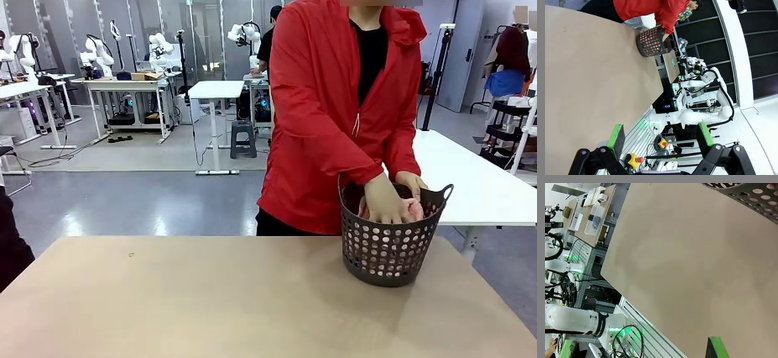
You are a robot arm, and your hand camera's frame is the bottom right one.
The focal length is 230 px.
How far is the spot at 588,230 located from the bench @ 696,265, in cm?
192.2
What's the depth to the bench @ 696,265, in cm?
60.2
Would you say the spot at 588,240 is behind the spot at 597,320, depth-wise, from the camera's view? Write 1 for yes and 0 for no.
1
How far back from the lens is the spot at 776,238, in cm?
42.5
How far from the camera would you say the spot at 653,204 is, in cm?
89.1
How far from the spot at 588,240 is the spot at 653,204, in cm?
145.5
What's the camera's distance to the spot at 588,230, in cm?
227.3
